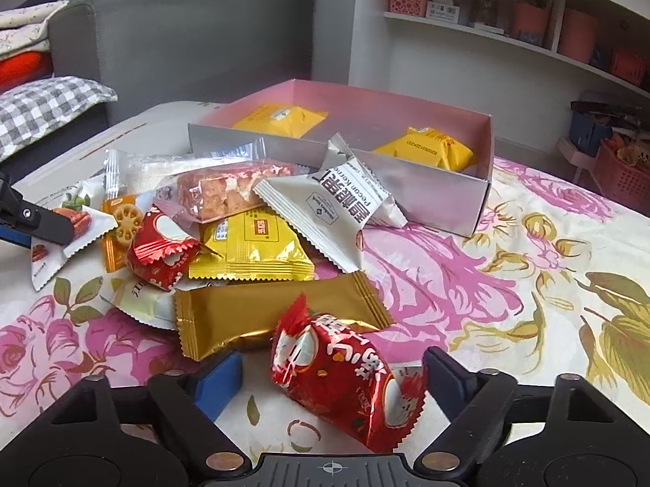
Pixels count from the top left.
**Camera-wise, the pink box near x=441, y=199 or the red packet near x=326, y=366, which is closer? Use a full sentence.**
Comparing the pink box near x=441, y=199 with the red packet near x=326, y=366, the nearer to the camera is the red packet.

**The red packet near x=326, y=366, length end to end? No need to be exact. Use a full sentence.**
Along its longest axis, the red packet near x=326, y=366 measures 6 cm.

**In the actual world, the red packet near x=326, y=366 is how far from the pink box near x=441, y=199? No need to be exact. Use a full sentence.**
distance from the red packet near x=326, y=366 to the pink box near x=441, y=199 is roughly 17 cm

